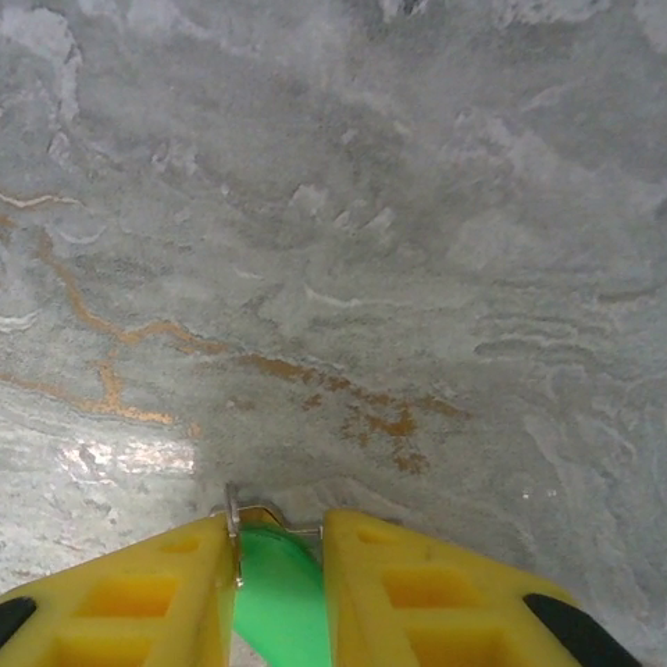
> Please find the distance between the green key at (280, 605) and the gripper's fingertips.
Distance from the claw tips to the green key at (280, 605) is estimated at 0.015 meters.
